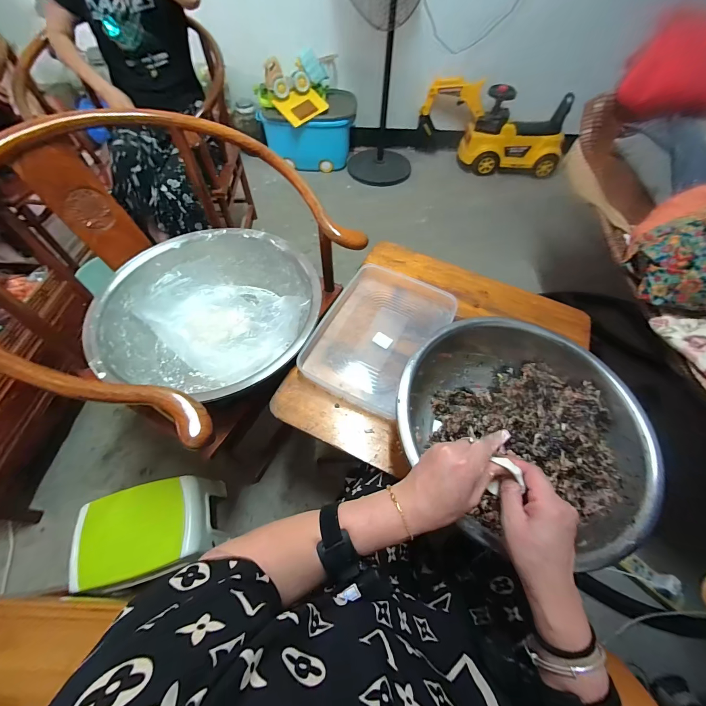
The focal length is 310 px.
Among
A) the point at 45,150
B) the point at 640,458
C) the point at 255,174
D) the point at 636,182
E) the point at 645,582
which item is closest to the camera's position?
the point at 640,458

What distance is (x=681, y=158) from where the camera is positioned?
3.127 feet

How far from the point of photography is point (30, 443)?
94.1 centimetres

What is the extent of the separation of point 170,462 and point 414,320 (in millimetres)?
889

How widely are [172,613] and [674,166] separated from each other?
1.533m

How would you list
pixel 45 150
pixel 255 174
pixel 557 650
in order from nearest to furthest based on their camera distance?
pixel 557 650 < pixel 45 150 < pixel 255 174

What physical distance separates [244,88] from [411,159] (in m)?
1.119

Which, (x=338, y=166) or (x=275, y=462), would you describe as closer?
(x=275, y=462)

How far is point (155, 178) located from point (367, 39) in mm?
1432

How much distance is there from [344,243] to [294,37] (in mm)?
1849

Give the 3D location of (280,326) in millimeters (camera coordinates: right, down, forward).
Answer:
(-178, -65, 768)

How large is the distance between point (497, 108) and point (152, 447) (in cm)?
245.1

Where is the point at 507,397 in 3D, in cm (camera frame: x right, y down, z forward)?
(30.8, 9.0, 62.7)

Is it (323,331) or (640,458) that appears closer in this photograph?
(640,458)

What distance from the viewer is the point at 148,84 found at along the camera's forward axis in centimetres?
109.6

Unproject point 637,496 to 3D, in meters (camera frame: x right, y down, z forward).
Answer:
(0.406, 0.204, 0.450)

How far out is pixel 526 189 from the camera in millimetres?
1878

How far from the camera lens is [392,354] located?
0.684 m

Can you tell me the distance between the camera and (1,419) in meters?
0.840

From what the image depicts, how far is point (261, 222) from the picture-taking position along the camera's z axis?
182.7cm

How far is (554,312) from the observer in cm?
75.8

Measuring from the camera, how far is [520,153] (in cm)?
199.2

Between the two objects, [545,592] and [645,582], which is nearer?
[545,592]
